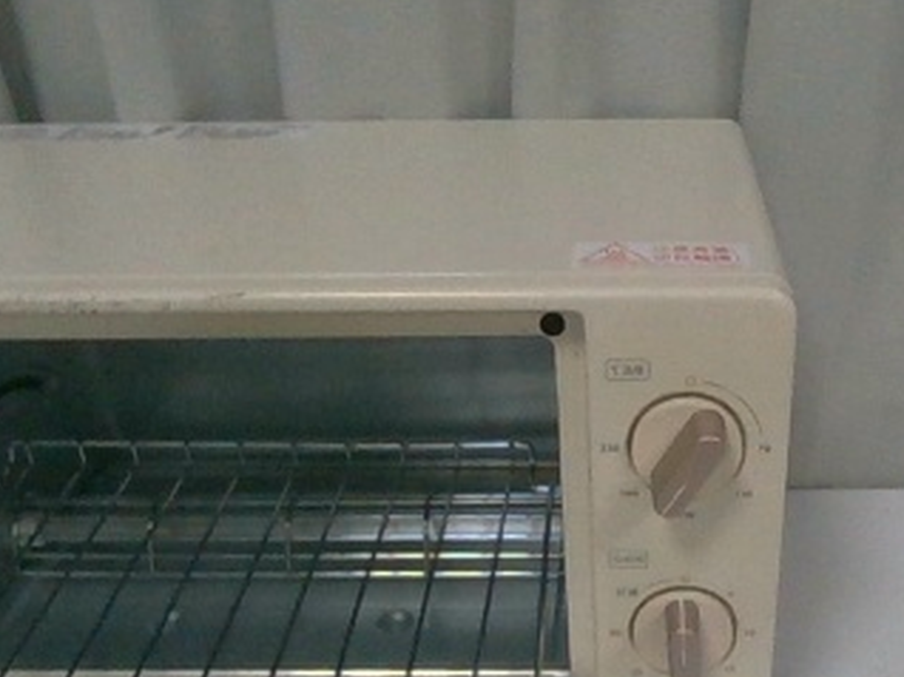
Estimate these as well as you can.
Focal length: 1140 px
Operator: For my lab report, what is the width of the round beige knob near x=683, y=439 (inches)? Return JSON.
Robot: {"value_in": 1.4}
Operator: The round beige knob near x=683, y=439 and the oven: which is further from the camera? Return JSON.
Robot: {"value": "oven"}
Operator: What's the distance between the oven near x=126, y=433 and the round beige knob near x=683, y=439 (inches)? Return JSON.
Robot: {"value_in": 12.4}
